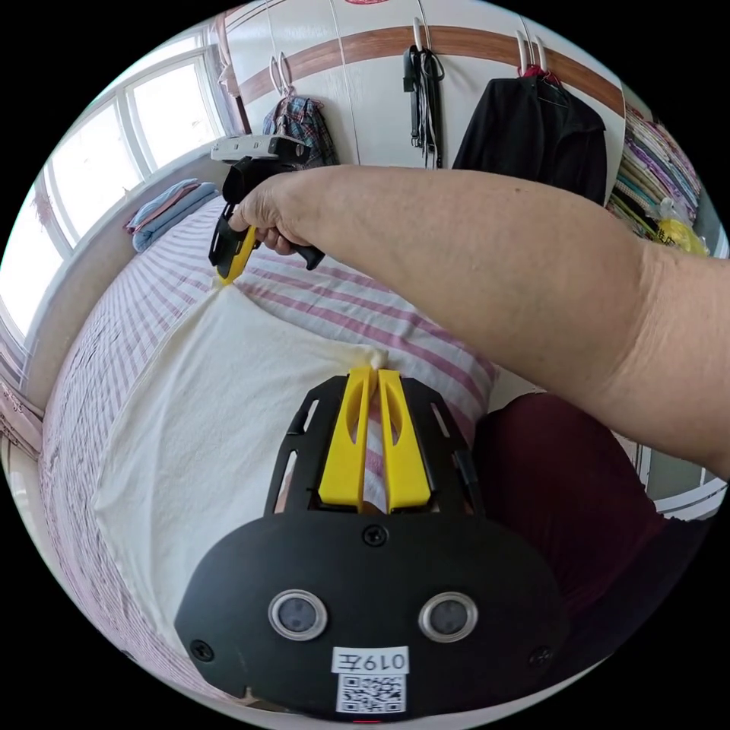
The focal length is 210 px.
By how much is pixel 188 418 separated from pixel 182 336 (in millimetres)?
192

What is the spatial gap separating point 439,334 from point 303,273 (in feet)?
0.981

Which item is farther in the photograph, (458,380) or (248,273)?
(248,273)

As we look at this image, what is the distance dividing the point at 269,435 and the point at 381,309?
9.59 inches

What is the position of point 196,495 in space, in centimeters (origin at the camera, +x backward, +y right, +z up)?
(-21.4, -24.4, -17.8)

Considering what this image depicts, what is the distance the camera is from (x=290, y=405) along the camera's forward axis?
26.4 centimetres

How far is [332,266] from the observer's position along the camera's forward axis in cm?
39.4

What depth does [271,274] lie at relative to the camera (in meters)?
0.420

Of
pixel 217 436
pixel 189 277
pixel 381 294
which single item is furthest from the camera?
pixel 189 277

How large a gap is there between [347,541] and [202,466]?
0.310 metres

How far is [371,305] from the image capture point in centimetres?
33.5

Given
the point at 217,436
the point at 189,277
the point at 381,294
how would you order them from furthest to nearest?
1. the point at 189,277
2. the point at 381,294
3. the point at 217,436

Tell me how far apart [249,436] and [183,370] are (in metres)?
0.207

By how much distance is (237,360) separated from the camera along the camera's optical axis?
0.993ft

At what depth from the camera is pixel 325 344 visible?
0.290 meters

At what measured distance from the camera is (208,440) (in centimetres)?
24.8

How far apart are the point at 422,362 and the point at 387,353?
0.049m

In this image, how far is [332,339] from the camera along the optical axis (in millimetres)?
310

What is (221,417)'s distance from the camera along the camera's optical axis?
26.3 centimetres

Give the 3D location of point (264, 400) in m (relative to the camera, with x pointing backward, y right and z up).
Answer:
(-0.270, -0.140, -0.040)

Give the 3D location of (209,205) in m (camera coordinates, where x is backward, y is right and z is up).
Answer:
(-1.013, -1.156, 1.204)

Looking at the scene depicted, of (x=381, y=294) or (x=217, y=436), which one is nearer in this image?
(x=217, y=436)

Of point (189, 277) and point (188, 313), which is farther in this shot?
point (189, 277)
